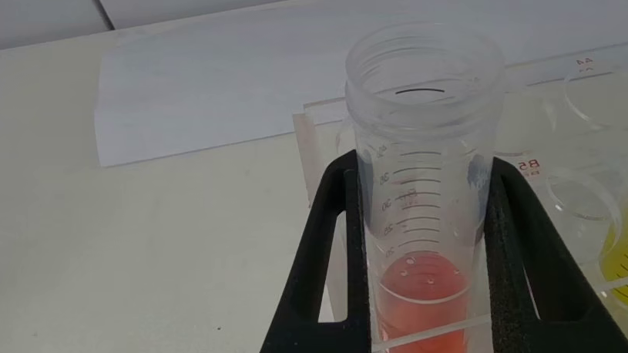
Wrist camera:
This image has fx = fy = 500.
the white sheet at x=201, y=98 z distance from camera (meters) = 0.271
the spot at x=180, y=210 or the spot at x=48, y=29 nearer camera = spot at x=180, y=210
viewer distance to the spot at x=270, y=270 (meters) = 0.208
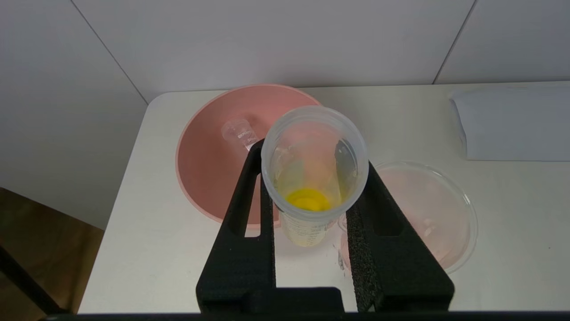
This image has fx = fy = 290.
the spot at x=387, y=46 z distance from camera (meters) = 0.330
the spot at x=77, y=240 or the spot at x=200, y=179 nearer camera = spot at x=200, y=179
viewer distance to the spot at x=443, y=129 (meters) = 0.339
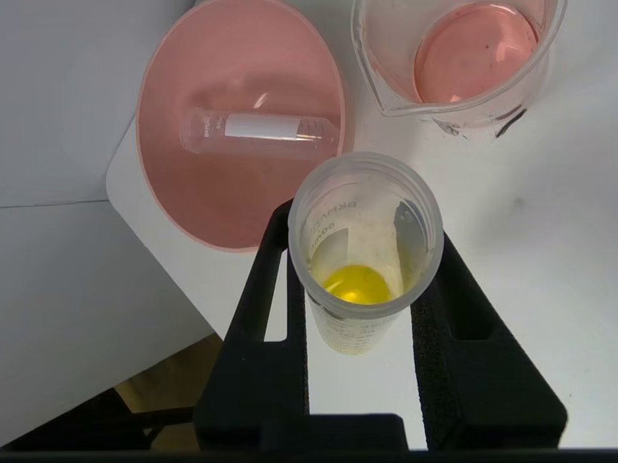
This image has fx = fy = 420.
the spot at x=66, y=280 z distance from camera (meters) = 0.465
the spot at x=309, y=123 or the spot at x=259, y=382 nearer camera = spot at x=259, y=382
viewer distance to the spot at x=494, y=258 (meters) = 0.260
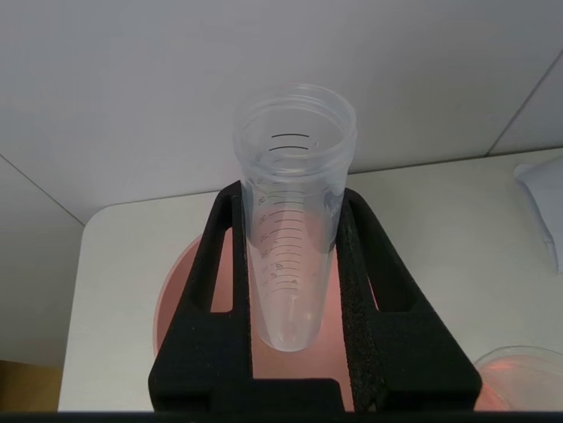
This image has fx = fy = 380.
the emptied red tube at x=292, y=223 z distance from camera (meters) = 0.109
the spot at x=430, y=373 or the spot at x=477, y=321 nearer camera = spot at x=430, y=373
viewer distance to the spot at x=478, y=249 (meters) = 0.322
